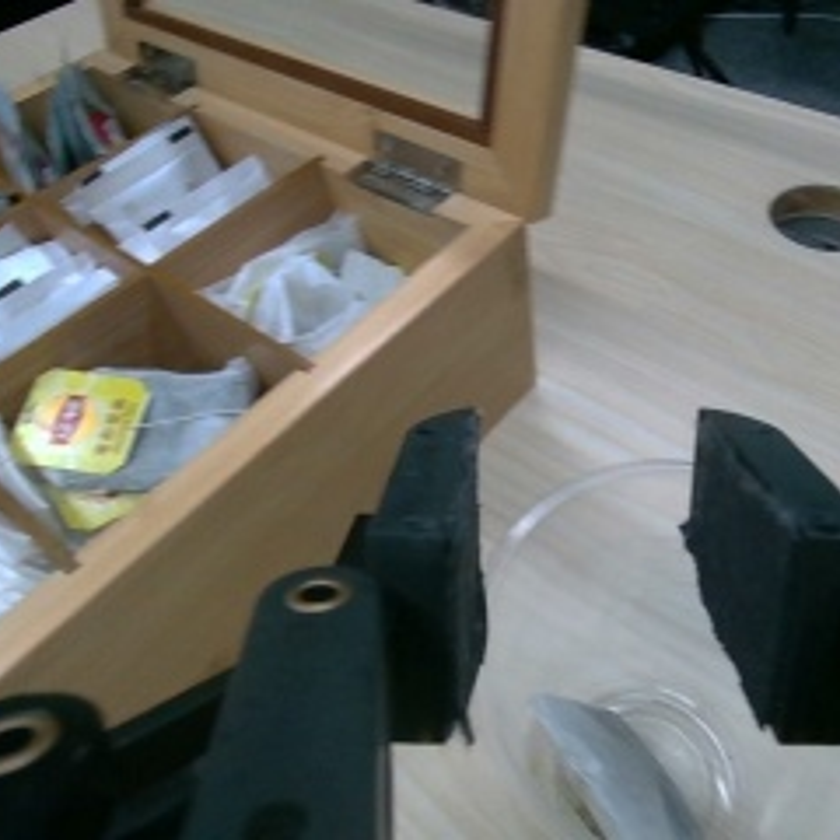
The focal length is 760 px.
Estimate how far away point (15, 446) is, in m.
0.199
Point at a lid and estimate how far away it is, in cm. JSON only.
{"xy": [453, 106], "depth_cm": 24.0}
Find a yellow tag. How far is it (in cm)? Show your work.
Position in the image: (82, 414)
Edge pixels: (23, 413), (133, 428)
Span in pixels = sqrt((133 - 23)**2 + (428 - 413)**2) = 111 px
Physical span ~ 3.1 cm
Distance from the camera = focal length * physical span / span in pixels = 760 * 3.1 / 111 = 21.2 cm
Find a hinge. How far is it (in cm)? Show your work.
Position in the image: (411, 173)
Edge pixels: (396, 201), (417, 149)
Span in pixels = sqrt((417 - 396)**2 + (201 - 149)**2) = 56 px
Physical span ~ 1.9 cm
Distance from the camera = focal length * physical span / span in pixels = 760 * 1.9 / 56 = 25.8 cm
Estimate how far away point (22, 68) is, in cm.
48.4
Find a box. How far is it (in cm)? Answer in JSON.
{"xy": [127, 628], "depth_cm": 17.0}
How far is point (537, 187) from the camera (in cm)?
22.7
